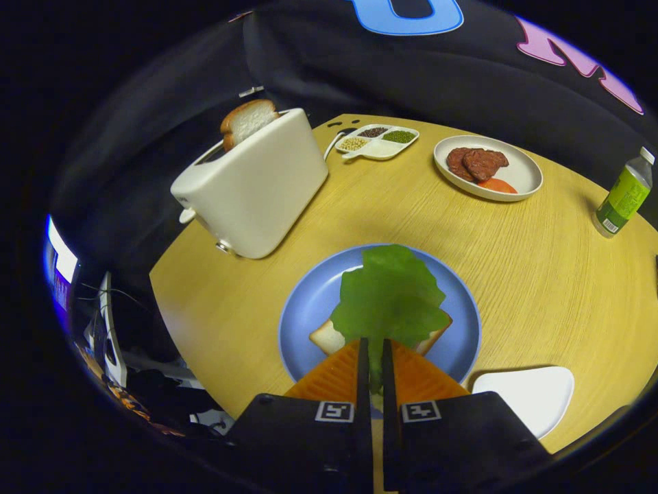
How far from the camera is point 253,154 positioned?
0.234 m

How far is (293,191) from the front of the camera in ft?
1.043

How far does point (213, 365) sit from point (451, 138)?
601mm

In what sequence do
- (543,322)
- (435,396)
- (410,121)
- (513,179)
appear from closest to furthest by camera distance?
(435,396)
(543,322)
(513,179)
(410,121)

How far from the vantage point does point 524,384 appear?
11.5cm

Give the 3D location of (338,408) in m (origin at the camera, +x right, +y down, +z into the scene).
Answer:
(-0.001, 0.067, 0.062)

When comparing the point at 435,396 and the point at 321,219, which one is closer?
the point at 435,396

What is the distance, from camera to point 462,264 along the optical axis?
0.745 ft

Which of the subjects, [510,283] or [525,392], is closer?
[525,392]

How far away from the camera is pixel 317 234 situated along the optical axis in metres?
0.323

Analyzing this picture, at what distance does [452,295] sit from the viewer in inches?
7.50

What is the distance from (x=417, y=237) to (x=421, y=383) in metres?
0.222

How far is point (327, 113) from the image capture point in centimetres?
72.7

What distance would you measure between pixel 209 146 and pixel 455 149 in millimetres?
818

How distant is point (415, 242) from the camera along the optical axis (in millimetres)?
265

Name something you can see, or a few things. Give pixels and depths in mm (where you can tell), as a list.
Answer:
- cream toaster (252, 189): 254 mm
- white oval dish (526, 174): 266 mm
- white tray (533, 394): 101 mm
- green label (624, 193)
- leafy greens (389, 295)
- blue plate (461, 323): 174 mm

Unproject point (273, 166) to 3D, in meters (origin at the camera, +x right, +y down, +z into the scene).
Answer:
(-0.076, -0.118, 0.269)

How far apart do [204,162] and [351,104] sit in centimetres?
60.5
